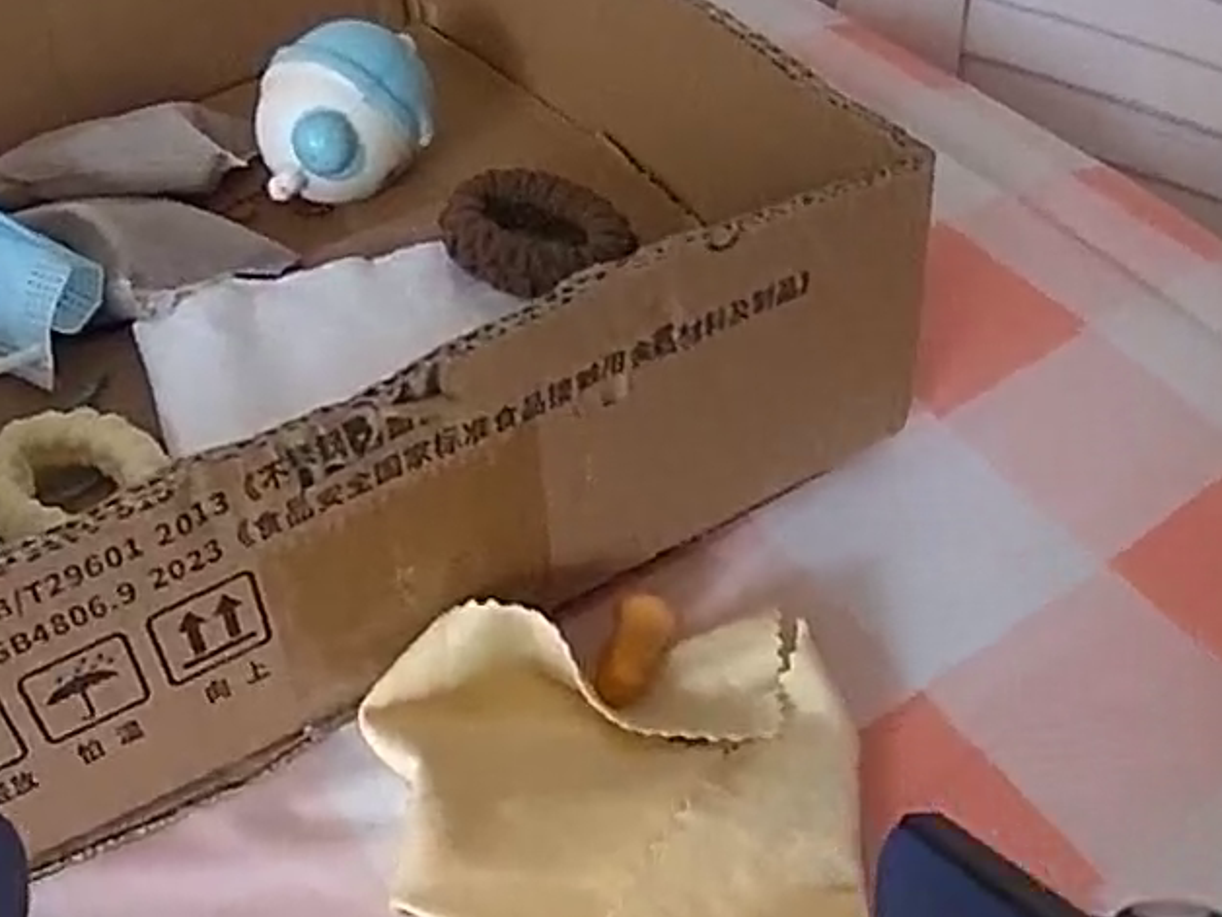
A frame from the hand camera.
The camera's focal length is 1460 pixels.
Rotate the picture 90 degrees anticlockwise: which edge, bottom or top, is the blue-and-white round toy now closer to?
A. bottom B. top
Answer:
A
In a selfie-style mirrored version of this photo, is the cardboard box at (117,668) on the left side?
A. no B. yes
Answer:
A
